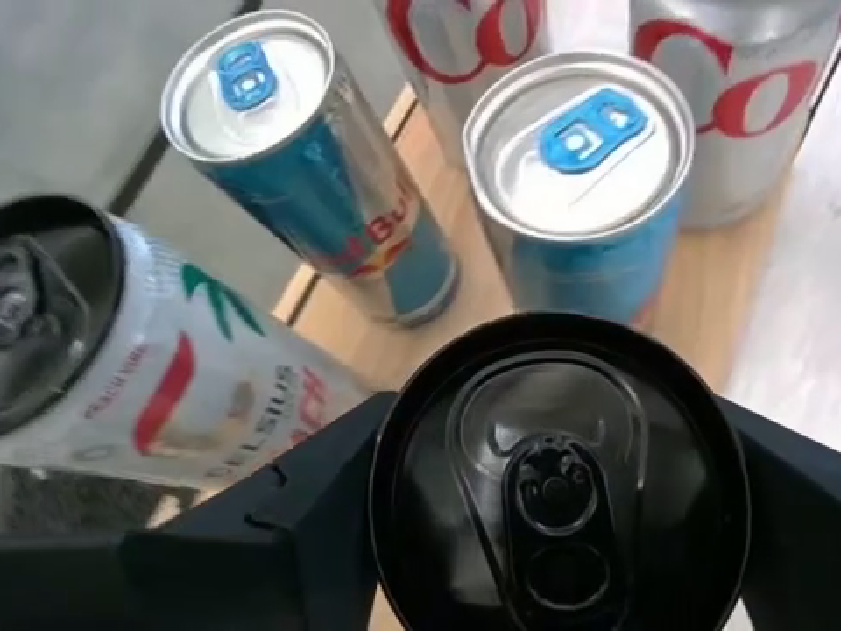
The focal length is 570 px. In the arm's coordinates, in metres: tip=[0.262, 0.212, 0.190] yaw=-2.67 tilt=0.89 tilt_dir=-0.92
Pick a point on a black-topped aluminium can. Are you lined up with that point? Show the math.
Black-topped aluminium can: pixel (556, 468)
Going straight down, the gripper lands at: (547, 420)
Error right in the picture: about 0.004 m
Error up in the picture: about -0.016 m
Picture right, in the arm's axes = (cos(yaw), sin(yaw)) = (cos(-2.67), sin(-2.67)) = (-0.891, -0.454)
Picture up, in the arm's axes = (-sin(yaw), cos(yaw)) = (0.454, -0.891)
Move = error right * picture right + error up * picture up = 0.004 * (-0.891, -0.454) + (-0.016) * (0.454, -0.891) = (-0.011, 0.012) m
New position = tip + move = (0.262, 0.212) + (-0.011, 0.012) = (0.251, 0.224) m
Distance to move = sqrt((-0.011)^2 + 0.012^2) = 0.016 m
Lined up (within 0.02 m)? 0.016 < 0.02, so yes
